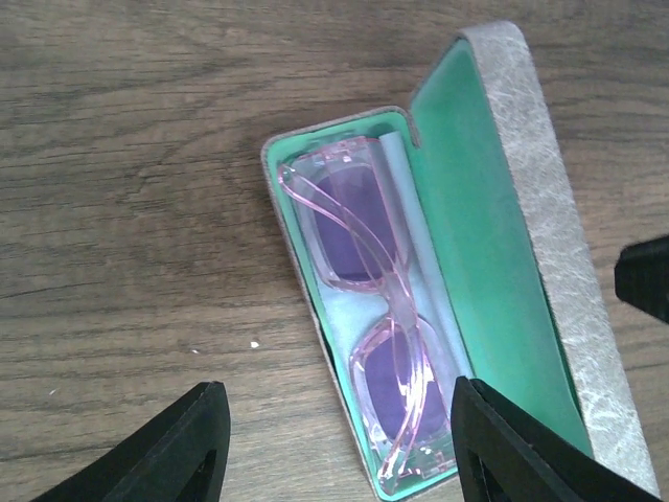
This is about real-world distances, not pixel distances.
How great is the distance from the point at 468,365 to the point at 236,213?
123 millimetres

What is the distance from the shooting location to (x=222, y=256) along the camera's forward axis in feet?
0.57

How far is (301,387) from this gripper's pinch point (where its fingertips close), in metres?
0.09

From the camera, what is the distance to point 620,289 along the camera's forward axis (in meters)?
0.13

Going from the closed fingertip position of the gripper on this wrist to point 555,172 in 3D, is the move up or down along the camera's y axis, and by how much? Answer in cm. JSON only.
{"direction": "up", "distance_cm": 5.7}

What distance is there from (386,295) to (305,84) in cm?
10.1

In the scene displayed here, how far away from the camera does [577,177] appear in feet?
0.70

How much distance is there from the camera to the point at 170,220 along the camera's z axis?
6.69 inches

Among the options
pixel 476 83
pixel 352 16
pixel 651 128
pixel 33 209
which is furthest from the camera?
pixel 651 128

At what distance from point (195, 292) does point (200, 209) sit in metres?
0.04

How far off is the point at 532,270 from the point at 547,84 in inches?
5.71

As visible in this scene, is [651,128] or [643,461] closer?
[643,461]

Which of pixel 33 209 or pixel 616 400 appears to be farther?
pixel 33 209

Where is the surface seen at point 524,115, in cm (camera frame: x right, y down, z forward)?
(5.0, -3.8, 11.0)

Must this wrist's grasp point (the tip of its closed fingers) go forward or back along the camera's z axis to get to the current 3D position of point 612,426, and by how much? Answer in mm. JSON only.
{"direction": "forward", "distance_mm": 20}

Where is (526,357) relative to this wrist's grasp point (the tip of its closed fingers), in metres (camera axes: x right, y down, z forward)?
(0.062, -0.001, 0.040)

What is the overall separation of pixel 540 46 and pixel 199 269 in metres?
0.20

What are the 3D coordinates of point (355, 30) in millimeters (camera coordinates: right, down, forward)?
(8, -104, 190)

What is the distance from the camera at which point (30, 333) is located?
15.8cm

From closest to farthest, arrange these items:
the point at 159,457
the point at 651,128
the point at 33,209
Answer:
the point at 159,457 < the point at 33,209 < the point at 651,128

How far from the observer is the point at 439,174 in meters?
0.16

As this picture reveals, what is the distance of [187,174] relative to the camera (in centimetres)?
17.2

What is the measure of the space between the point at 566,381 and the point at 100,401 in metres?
0.17

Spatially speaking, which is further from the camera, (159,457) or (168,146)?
(168,146)

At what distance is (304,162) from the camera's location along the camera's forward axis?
16.5 centimetres

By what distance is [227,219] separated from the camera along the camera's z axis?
17.5 cm

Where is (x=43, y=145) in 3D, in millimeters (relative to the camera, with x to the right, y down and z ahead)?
(-117, -43, 160)
